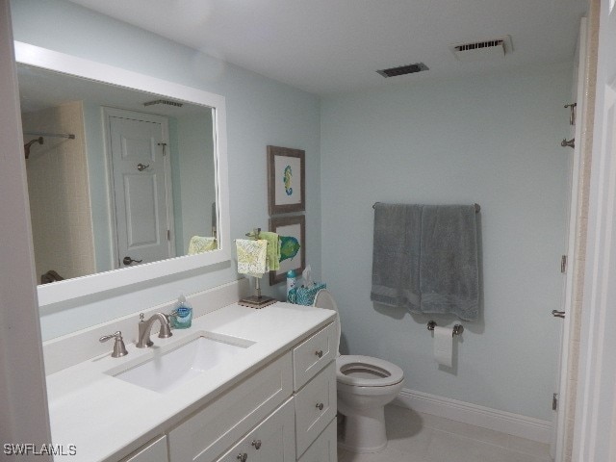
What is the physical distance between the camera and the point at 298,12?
1.50m

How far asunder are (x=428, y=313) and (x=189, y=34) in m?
2.04

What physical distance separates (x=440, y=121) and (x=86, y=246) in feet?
6.77

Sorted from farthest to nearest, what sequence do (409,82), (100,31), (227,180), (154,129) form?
(409,82) → (227,180) → (154,129) → (100,31)

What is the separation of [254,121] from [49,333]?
1.41 metres

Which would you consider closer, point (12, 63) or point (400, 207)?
point (12, 63)

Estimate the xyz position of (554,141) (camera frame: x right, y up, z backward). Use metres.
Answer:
(1.35, 0.49, -2.20)

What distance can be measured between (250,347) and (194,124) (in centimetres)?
105

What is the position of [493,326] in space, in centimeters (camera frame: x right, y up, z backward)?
(114, -59, -247)

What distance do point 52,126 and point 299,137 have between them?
155cm

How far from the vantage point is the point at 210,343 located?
5.54 ft

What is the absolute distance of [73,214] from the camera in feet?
4.70

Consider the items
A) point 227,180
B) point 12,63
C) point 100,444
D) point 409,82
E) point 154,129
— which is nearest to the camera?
point 12,63

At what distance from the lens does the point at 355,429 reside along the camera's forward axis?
2365 mm

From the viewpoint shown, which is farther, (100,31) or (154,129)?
(154,129)

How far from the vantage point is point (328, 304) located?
261cm

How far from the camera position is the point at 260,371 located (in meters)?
1.43

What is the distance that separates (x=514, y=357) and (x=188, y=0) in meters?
2.50

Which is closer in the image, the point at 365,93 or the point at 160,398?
the point at 160,398

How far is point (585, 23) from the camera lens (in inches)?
56.9

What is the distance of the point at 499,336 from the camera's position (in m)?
2.46

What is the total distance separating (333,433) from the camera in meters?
2.00

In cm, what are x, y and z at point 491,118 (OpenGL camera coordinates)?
(107, 65, -235)
